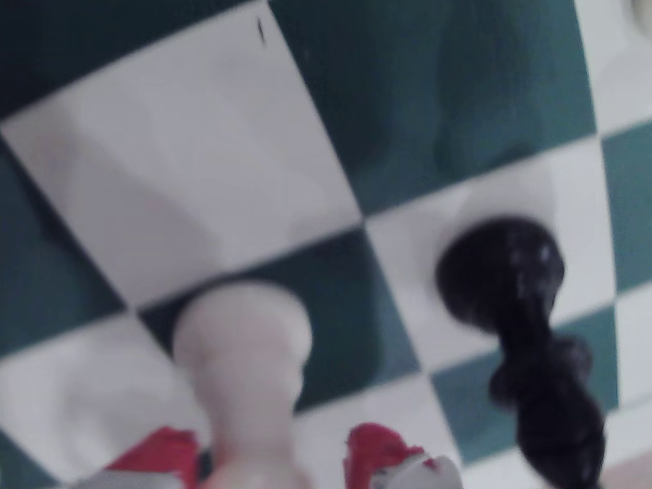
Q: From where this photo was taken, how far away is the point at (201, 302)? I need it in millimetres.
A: approximately 115 millimetres
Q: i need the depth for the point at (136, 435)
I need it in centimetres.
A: approximately 13.6 centimetres
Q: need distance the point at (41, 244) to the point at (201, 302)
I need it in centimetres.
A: approximately 2.5 centimetres
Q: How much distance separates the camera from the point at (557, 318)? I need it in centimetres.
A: approximately 13.2 centimetres
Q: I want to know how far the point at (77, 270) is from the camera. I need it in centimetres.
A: approximately 10.9 centimetres
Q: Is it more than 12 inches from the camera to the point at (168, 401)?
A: no
